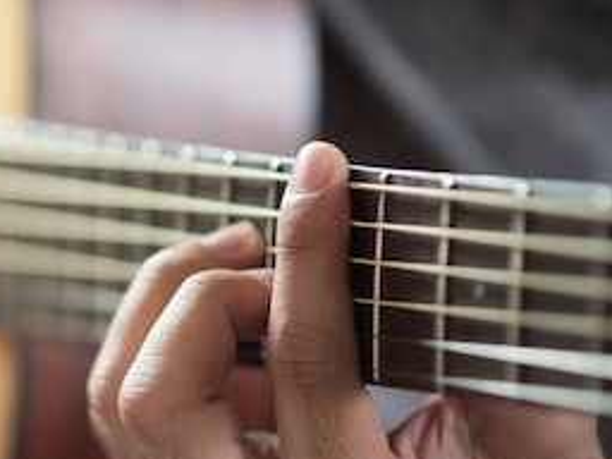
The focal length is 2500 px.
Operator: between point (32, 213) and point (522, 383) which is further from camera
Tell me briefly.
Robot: Point (32, 213).
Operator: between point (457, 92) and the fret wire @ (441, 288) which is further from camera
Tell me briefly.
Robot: Point (457, 92).
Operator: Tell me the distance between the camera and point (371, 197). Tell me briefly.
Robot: Depth: 565 millimeters.
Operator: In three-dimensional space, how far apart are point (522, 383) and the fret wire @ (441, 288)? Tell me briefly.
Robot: Estimated: 28 millimeters.
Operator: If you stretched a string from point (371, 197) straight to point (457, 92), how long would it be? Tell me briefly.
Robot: About 211 millimeters apart.
